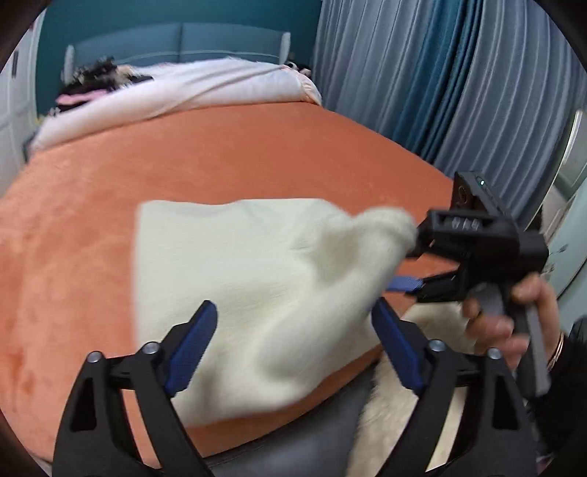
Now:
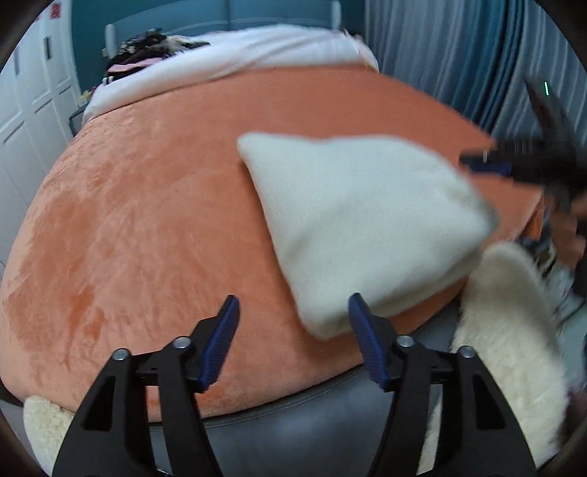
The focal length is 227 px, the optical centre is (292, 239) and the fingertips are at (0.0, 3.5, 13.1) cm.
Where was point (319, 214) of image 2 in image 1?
[178, 304]
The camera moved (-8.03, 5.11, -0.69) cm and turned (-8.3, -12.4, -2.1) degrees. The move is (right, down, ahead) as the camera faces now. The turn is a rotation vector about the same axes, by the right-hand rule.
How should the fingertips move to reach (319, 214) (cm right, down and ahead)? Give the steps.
Match in image 1: (178, 304)
Lens distortion: too large to triangulate
Depth ~ 19.9 cm
Right of the camera = (x - centre x) * depth / focal length = (319 - 292) * 19.9 / 227 = 2.4 cm
Down from the camera = (y - centre y) * depth / focal length = (214 - 239) * 19.9 / 227 = -2.2 cm
Offset = (right, down, depth) - fingertips = (2.4, -2.2, 19.9) - (0.0, 3.5, 13.1) = (2.4, -5.7, 6.8) cm
Between the fingers? no
